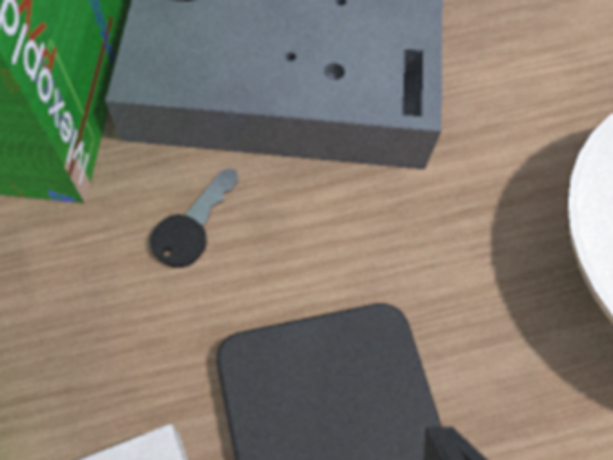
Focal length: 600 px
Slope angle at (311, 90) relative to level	0 degrees
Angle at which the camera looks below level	62 degrees
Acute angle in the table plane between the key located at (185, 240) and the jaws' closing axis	55 degrees
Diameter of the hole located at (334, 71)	1cm
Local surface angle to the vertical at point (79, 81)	0 degrees
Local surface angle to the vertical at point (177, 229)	90 degrees
